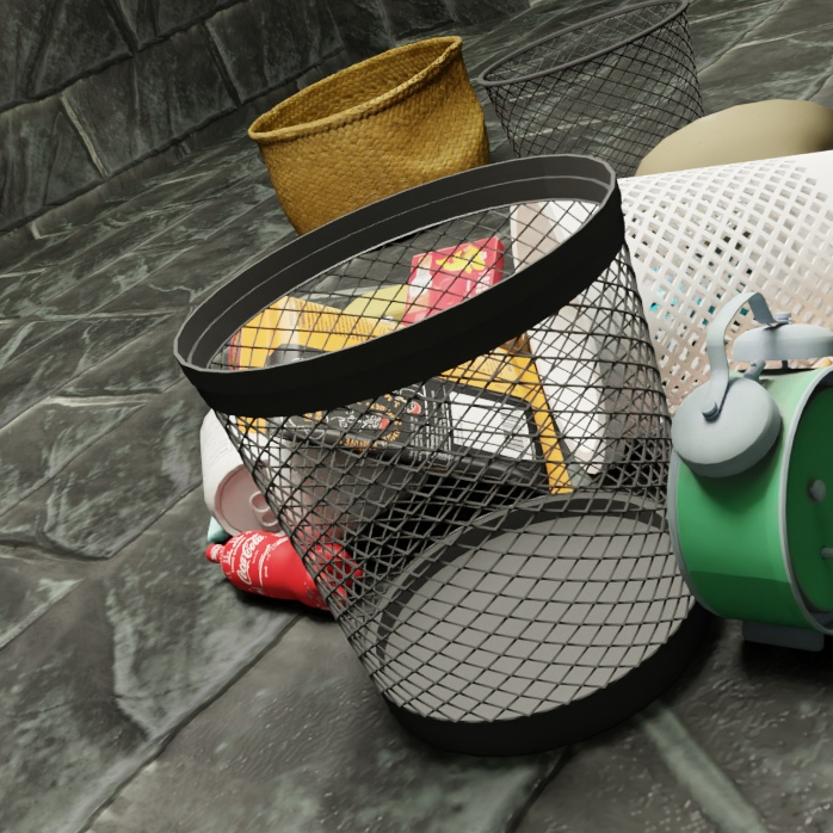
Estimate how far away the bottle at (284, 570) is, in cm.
73.0
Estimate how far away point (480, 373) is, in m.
0.716
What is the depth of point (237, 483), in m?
0.804
